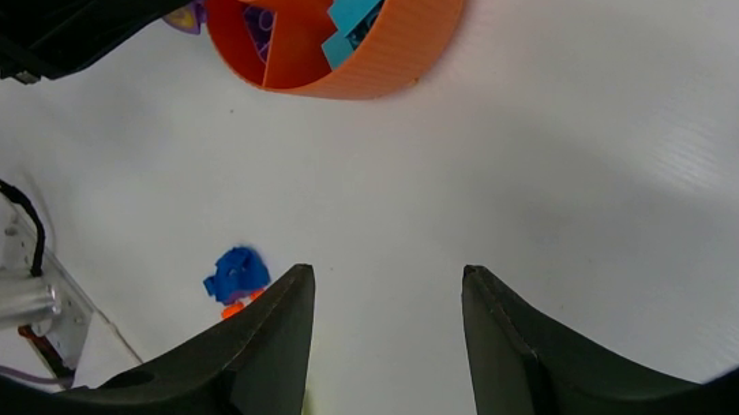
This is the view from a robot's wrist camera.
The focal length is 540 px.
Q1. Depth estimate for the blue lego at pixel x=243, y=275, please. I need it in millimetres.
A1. 438 mm.

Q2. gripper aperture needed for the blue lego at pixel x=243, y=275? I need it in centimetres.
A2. 4.0 cm.

